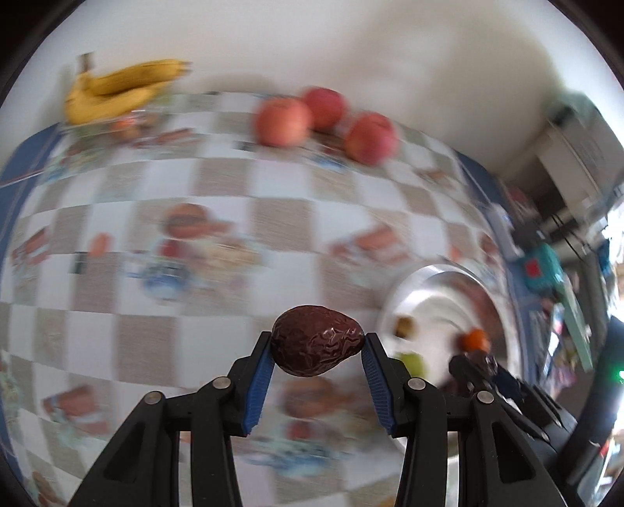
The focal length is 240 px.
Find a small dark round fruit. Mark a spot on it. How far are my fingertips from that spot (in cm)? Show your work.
Where the fingertips would meet: pixel (315, 336), depth ≈ 13.1 cm
Small dark round fruit: pixel (311, 338), depth ≈ 9.4 cm
Forward = object depth - fingertip depth = 9.4 - 13.1 = -3.7 cm
Right of the fingertips ≈ -0.2 cm
Down from the fingertips ≈ -0.9 cm
Distance = √(forward² + right² + down²) = √((-3.7)² + (-0.2)² + (-0.9)²) = 3.8 cm
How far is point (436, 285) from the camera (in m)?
0.259
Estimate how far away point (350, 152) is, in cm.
29.8
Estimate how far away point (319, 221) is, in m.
0.247
